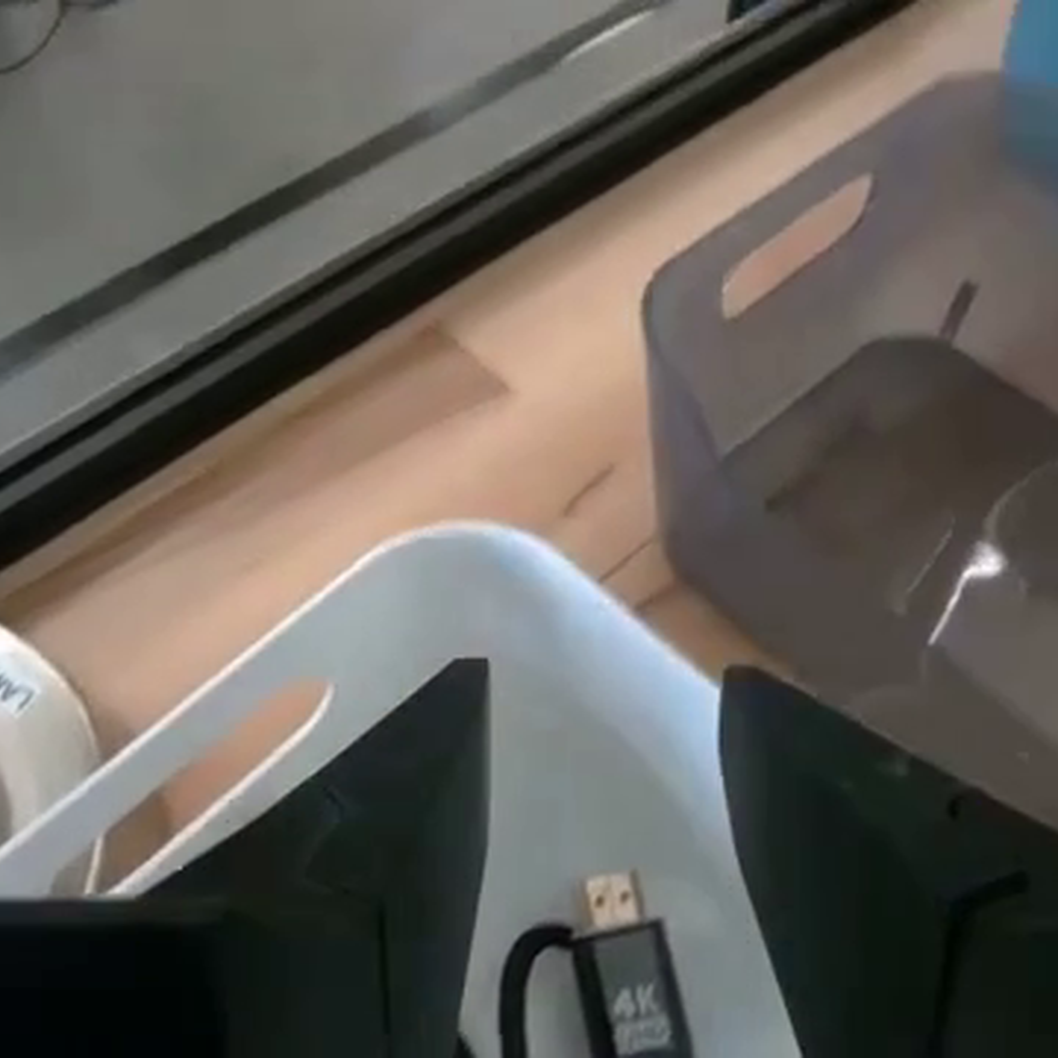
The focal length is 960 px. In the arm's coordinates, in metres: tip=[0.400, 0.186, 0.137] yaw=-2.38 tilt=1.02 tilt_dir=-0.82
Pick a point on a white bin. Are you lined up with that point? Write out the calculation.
White bin: at (456, 615)
Going straight down, the gripper lands at: (565, 957)
Gap right in the picture: about -0.022 m
Gap up in the picture: about 0.050 m
Picture right, in the arm's axes = (cos(yaw), sin(yaw)) = (cos(-2.38), sin(-2.38)) = (-0.724, -0.690)
Picture up, in the arm's axes = (-sin(yaw), cos(yaw)) = (0.690, -0.724)
Move = gap right * picture right + gap up * picture up = -0.022 * (-0.724, -0.690) + 0.050 * (0.690, -0.724) = (0.050, -0.021) m
Goal = tip + move = (0.400, 0.186) + (0.050, -0.021) = (0.450, 0.165) m
Length of the move = sqrt(0.050^2 + (-0.021)^2) = 0.054 m
Lined up (within 0.02 m)? 0.054 >= 0.02, so no
